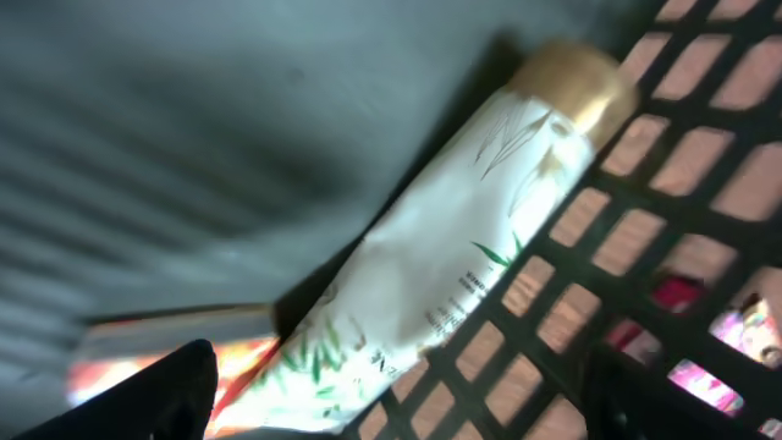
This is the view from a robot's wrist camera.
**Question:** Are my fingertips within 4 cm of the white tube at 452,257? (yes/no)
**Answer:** No.

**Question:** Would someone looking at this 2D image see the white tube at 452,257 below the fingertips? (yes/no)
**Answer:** No.

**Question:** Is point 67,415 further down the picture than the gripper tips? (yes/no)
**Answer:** Yes.

